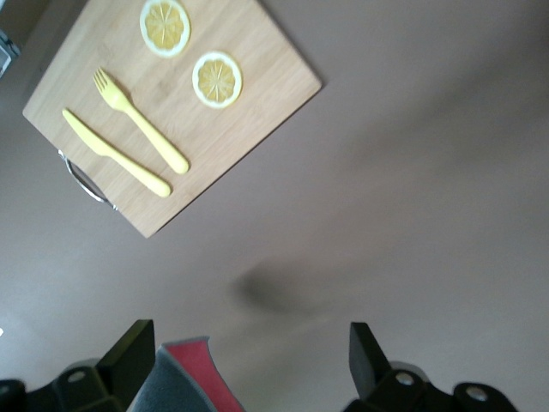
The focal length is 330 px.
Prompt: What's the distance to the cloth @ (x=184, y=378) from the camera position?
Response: 284 mm

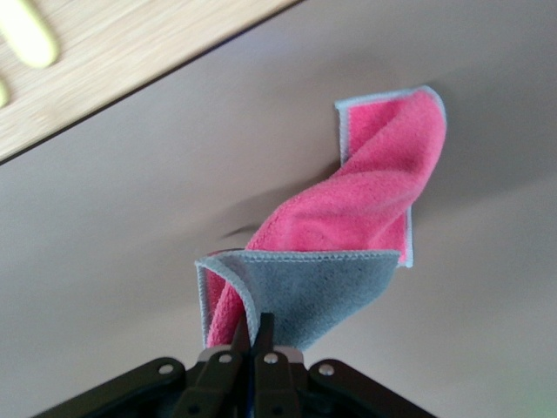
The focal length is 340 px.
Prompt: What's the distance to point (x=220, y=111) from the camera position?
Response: 235 mm

